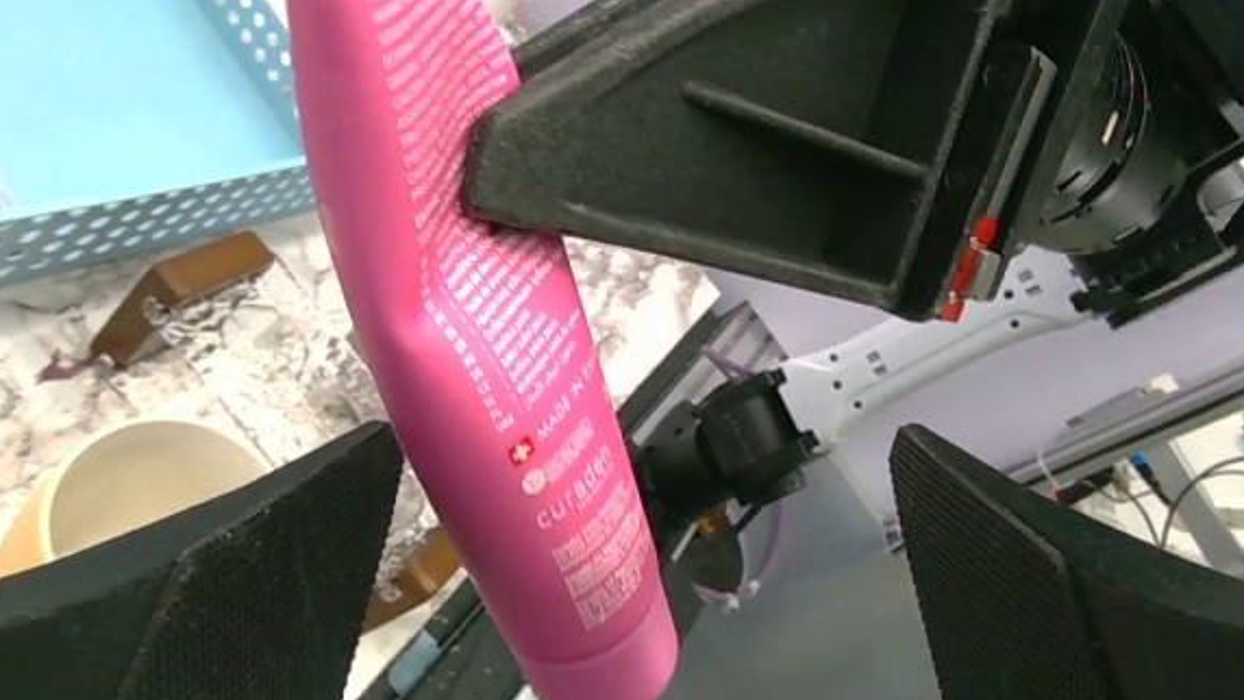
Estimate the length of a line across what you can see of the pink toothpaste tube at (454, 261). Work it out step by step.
True span ≈ 2.8 cm
Endpoints: (344, 293), (545, 235)
Span in pixels = √((545 - 344)² + (293 - 235)²) = 209 px
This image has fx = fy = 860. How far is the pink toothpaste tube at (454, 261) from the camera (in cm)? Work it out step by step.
Depth = focal length · true span / span in pixels = 860 · 2.8 / 209 = 11.5 cm
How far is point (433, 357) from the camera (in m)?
0.10
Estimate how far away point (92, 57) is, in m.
0.48
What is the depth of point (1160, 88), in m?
0.21
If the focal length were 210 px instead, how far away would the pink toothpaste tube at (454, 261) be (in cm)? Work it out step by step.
Depth = focal length · true span / span in pixels = 210 · 2.8 / 209 = 2.8 cm
